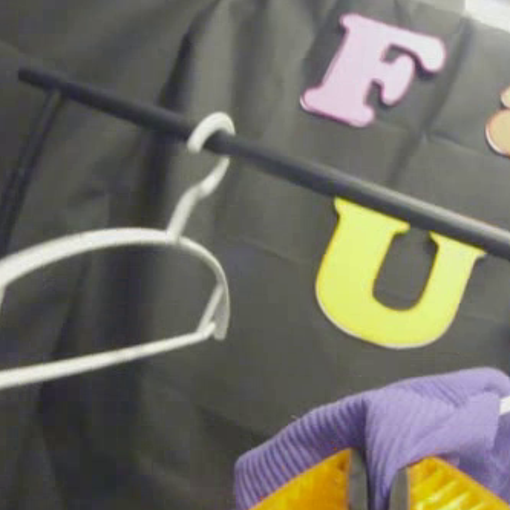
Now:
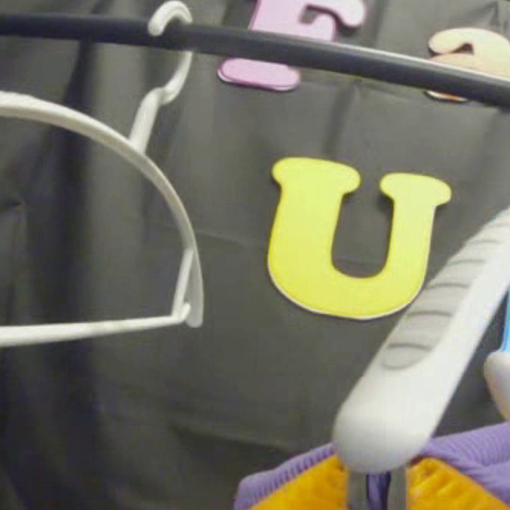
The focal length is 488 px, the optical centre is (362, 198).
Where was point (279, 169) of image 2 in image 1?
[340, 201]
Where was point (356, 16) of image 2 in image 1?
[435, 61]
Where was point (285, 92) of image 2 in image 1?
[359, 128]
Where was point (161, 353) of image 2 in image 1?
[204, 347]
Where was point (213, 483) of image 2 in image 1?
[220, 460]
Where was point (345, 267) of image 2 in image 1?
[383, 298]
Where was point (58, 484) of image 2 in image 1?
[84, 444]
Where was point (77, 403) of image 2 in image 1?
[122, 374]
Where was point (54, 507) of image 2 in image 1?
[74, 462]
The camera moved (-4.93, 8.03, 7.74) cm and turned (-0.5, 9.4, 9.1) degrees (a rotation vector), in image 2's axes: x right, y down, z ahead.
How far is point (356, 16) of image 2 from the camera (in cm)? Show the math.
In image 1: (435, 61)
Lens distortion: too large to triangulate
Depth by eye ≈ 108.4 cm
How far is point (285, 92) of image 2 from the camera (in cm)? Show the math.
In image 1: (359, 128)
Lens distortion: too large to triangulate
Depth by eye ≈ 99.5 cm
